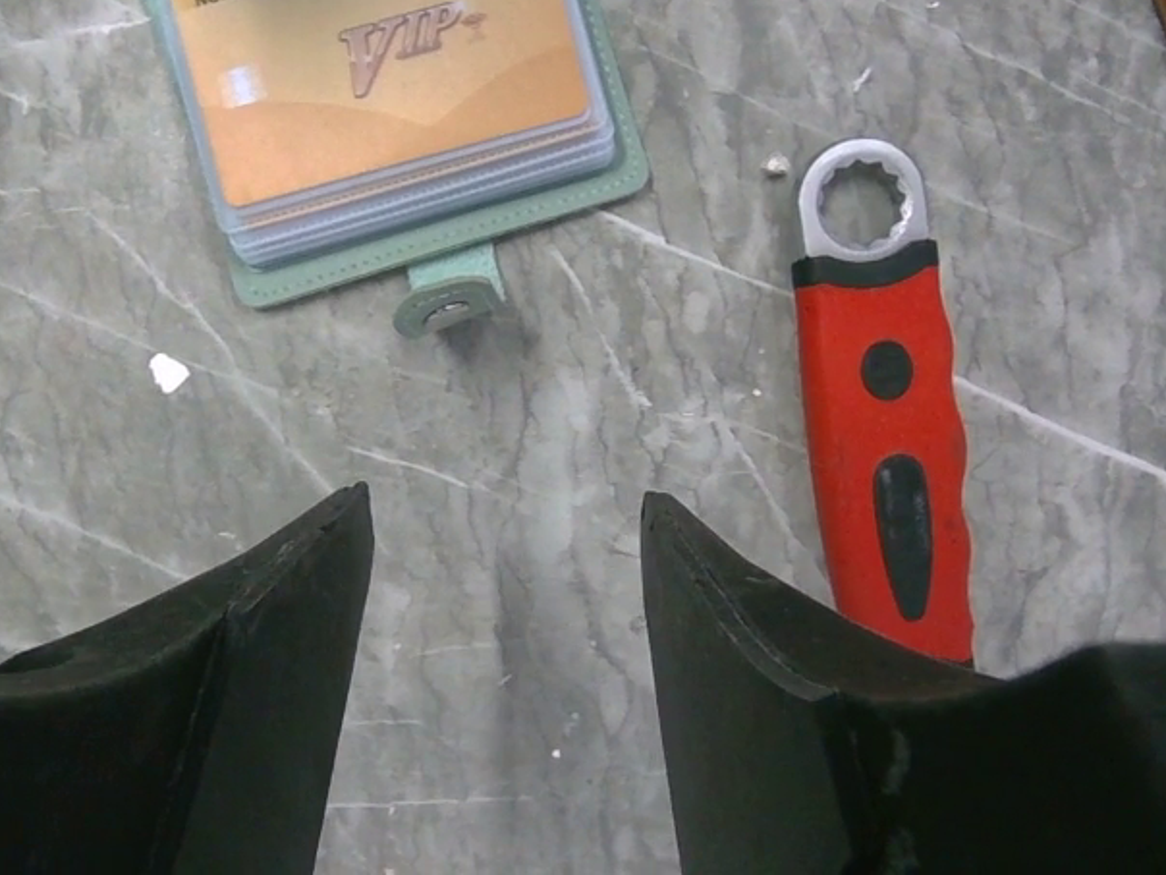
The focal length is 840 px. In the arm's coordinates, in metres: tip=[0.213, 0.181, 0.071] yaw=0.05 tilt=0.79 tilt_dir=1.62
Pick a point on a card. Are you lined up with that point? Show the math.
Card: pixel (377, 55)
Going straight down, the gripper lands at: (511, 460)
Offset right in the image ≈ -0.029 m
Offset up in the image ≈ 0.095 m
Image right, in the arm's axes = (cos(yaw), sin(yaw)) = (cos(0.05), sin(0.05)) = (0.999, 0.050)
Image up, in the arm's axes = (-sin(yaw), cos(yaw)) = (-0.050, 0.999)
Move = offset right * image right + offset up * image up = -0.029 * (0.999, 0.050) + 0.095 * (-0.050, 0.999) = (-0.034, 0.093) m
Target = tip + move = (0.213, 0.181) + (-0.034, 0.093) = (0.179, 0.274) m
Distance to move = sqrt((-0.034)^2 + 0.093^2) = 0.099 m
Lined up (within 0.02 m)? 0.099 >= 0.02, so no
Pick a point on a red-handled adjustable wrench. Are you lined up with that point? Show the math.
Red-handled adjustable wrench: pixel (873, 323)
Going straight down, the gripper lands at: (511, 460)
Offset right in the image ≈ 0.085 m
Offset up in the image ≈ 0.034 m
Image right, in the arm's axes = (cos(yaw), sin(yaw)) = (cos(0.05), sin(0.05)) = (0.999, 0.050)
Image up, in the arm's axes = (-sin(yaw), cos(yaw)) = (-0.050, 0.999)
Move = offset right * image right + offset up * image up = 0.085 * (0.999, 0.050) + 0.034 * (-0.050, 0.999) = (0.083, 0.038) m
Target = tip + move = (0.213, 0.181) + (0.083, 0.038) = (0.296, 0.219) m
Distance to move = sqrt(0.083^2 + 0.038^2) = 0.091 m
Lined up (within 0.02 m)? 0.091 >= 0.02, so no
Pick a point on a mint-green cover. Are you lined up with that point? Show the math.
Mint-green cover: pixel (269, 286)
Going straight down, the gripper lands at: (511, 460)
Offset right in the image ≈ -0.059 m
Offset up in the image ≈ 0.043 m
Image right, in the arm's axes = (cos(yaw), sin(yaw)) = (cos(0.05), sin(0.05)) = (0.999, 0.050)
Image up, in the arm's axes = (-sin(yaw), cos(yaw)) = (-0.050, 0.999)
Move = offset right * image right + offset up * image up = -0.059 * (0.999, 0.050) + 0.043 * (-0.050, 0.999) = (-0.061, 0.040) m
Target = tip + move = (0.213, 0.181) + (-0.061, 0.040) = (0.152, 0.221) m
Distance to move = sqrt((-0.061)^2 + 0.040^2) = 0.073 m
Lined up (within 0.02 m)? 0.073 >= 0.02, so no
